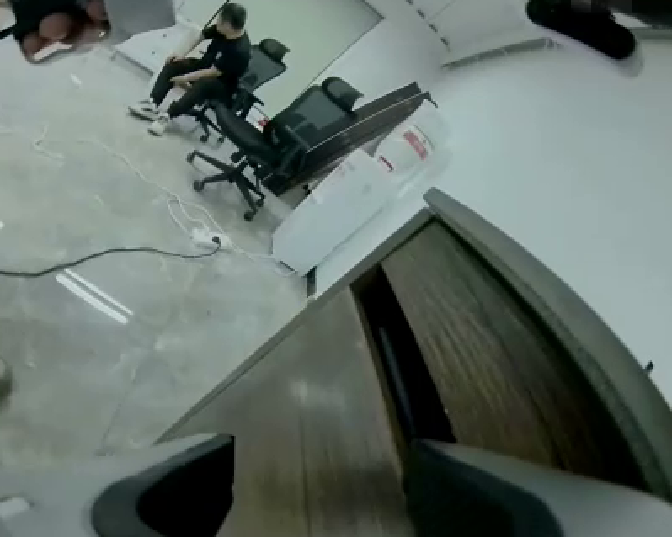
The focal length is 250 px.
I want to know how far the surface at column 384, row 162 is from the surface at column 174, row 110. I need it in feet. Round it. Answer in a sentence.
distance from the surface at column 384, row 162 to the surface at column 174, row 110 is roughly 5 feet

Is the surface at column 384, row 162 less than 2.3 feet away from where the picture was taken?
No

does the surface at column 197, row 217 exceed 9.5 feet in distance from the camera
No

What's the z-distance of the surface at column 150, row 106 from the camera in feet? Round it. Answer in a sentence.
In camera coordinates, the surface at column 150, row 106 has a depth of 5 feet.

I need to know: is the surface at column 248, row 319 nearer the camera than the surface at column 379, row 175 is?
Yes

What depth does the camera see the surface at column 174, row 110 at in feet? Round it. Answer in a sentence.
The estimated depth of the surface at column 174, row 110 from the camera is 5 feet.

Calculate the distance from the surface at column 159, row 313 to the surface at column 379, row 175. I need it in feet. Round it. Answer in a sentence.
As the crow flies, the surface at column 159, row 313 to the surface at column 379, row 175 is 4 feet.

